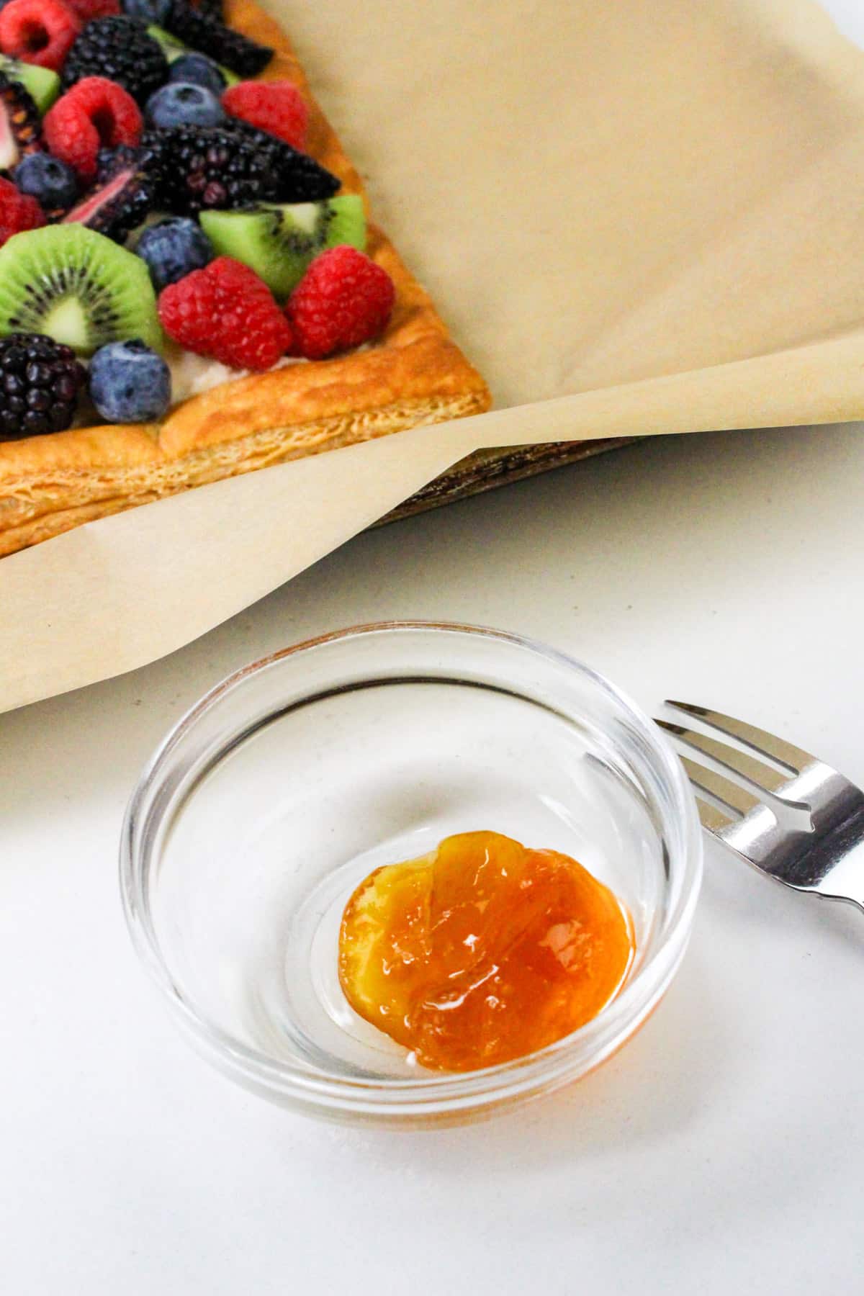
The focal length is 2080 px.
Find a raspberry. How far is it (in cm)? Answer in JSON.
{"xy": [225, 317], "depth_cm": 40.1}
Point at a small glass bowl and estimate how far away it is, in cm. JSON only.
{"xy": [369, 805], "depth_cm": 31.7}
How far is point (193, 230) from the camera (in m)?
0.417
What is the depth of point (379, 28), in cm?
51.5
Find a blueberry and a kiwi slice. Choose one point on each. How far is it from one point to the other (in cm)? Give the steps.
Blueberry: at (129, 382), depth ≈ 39.3 cm
Kiwi slice: at (285, 236), depth ≈ 42.6 cm
Difference across the image ≈ 4.4 cm
Depth difference = 42.6 - 39.3 = 3.3 cm
Total distance = sqrt(difference across the image^2 + depth difference^2) = sqrt(4.4^2 + 3.3^2) = 5.5 cm
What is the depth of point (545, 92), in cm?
48.3
